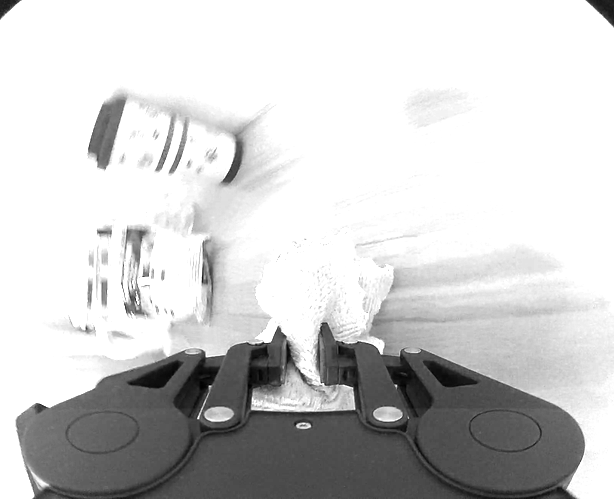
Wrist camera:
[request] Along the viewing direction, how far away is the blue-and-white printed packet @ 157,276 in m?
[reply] around 0.346 meters
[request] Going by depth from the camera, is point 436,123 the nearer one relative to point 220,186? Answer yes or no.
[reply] yes
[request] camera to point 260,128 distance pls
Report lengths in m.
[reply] around 0.314 meters
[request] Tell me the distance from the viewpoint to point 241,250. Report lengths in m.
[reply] around 0.330 meters
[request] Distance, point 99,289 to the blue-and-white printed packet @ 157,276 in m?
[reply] around 0.112 meters
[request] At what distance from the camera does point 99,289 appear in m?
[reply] around 0.349 meters
